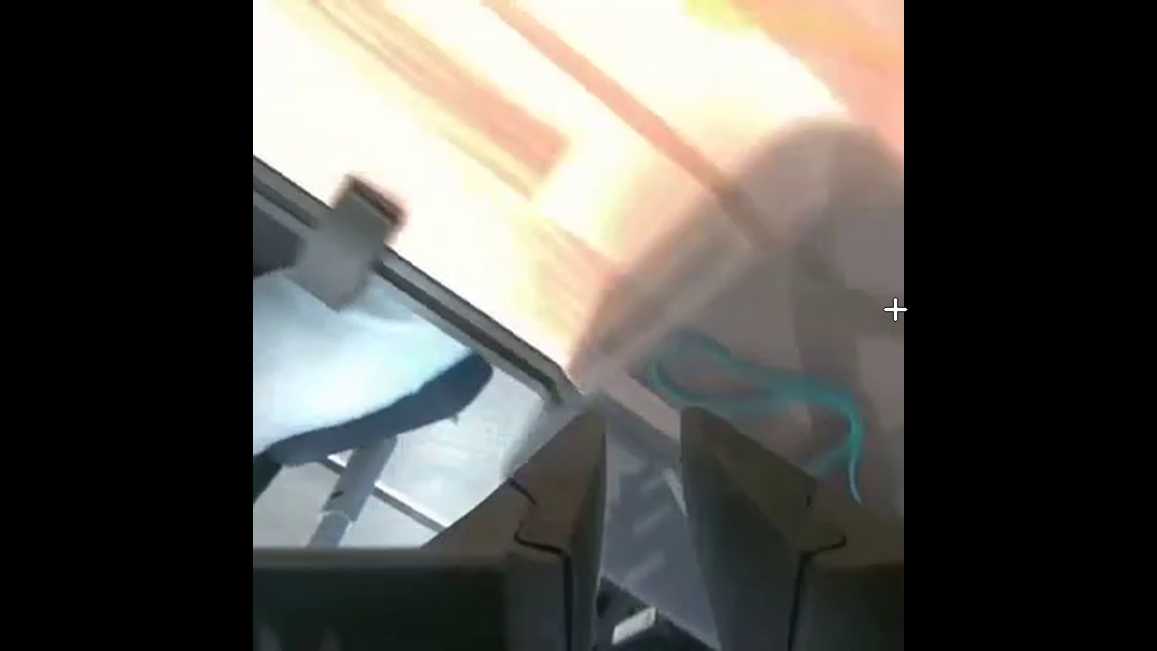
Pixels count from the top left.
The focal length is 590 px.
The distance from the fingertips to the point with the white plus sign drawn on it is 13.8 cm.
